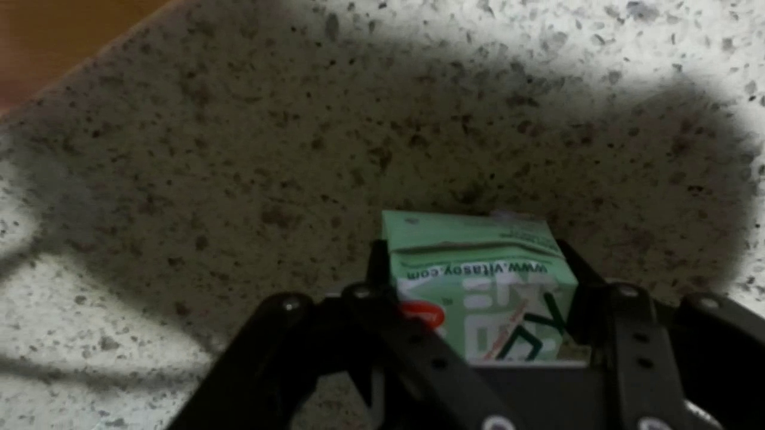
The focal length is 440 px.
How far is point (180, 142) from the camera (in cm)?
17.2
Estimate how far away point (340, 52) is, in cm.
15.4
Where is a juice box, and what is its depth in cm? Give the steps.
Location: (484, 281)
Opposite edges: (392, 284), (575, 289)
Span in the image = sqrt((575 - 392)**2 + (289 - 284)**2) = 183 px
Actual span ~ 5.7 cm
Depth = focal length * actual span / span in the image = 440 * 5.7 / 183 = 13.7 cm
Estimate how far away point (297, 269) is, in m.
0.192
